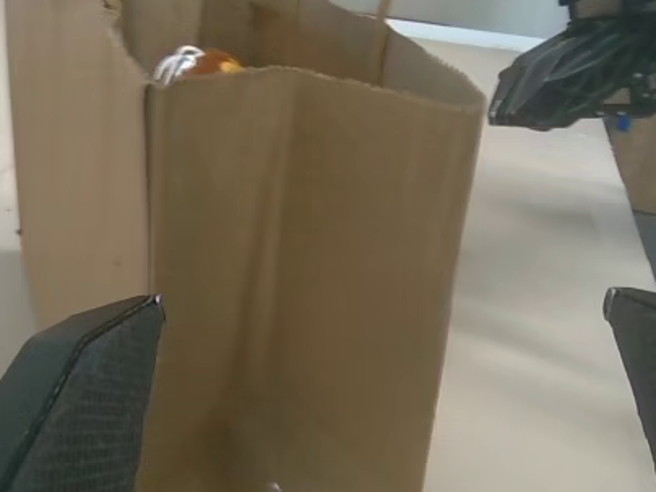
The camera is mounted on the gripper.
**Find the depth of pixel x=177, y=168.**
Roughly 0.136 m.

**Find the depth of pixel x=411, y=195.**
Roughly 0.164 m.

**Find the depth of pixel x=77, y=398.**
Roughly 0.068 m.

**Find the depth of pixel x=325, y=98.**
Roughly 0.150 m.

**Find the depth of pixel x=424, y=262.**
Roughly 0.172 m.

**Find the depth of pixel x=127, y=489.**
Roughly 0.081 m.

